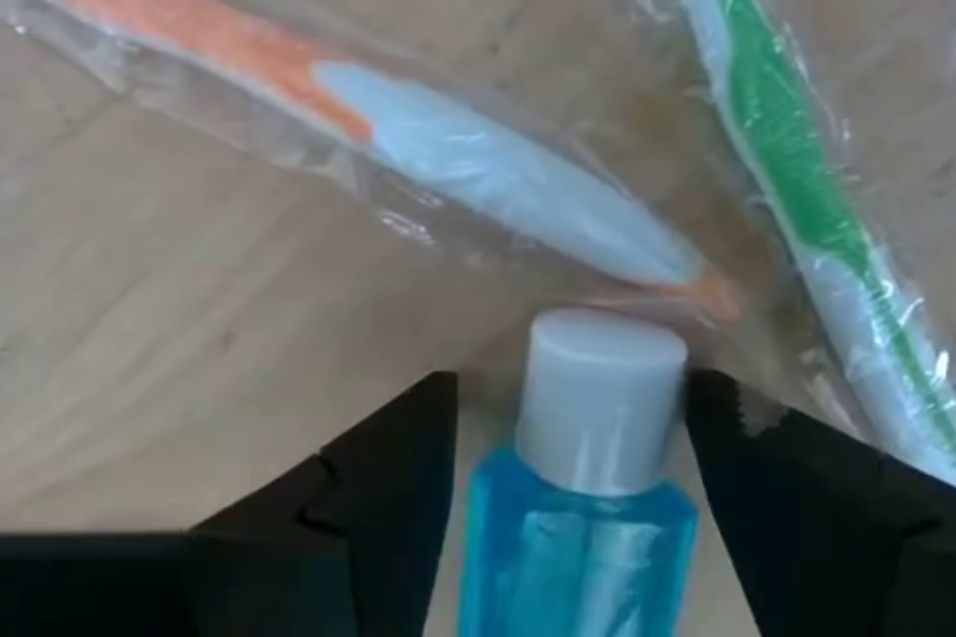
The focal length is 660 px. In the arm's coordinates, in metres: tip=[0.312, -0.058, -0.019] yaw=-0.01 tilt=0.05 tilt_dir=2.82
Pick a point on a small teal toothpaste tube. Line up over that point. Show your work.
Small teal toothpaste tube: at (581, 485)
Where the gripper would land: (573, 392)
Error right in the picture ≈ 0.000 m
Error up in the picture ≈ -0.002 m
Picture right, in the arm's axes = (cos(yaw), sin(yaw)) = (cos(-0.01), sin(-0.01)) = (1.000, -0.010)
Picture up, in the arm's axes = (-sin(yaw), cos(yaw)) = (0.010, 1.000)
Move = error right * picture right + error up * picture up = 0.000 * (1.000, -0.010) + (-0.002) * (0.010, 1.000) = (0.000, -0.002) m
New position = tip + move = (0.312, -0.058) + (0.000, -0.002) = (0.312, -0.060) m
Distance to move = sqrt(0.000^2 + (-0.002)^2) = 0.002 m
Lined up to begin with (within 0.02 m)? 0.002 < 0.02, so yes
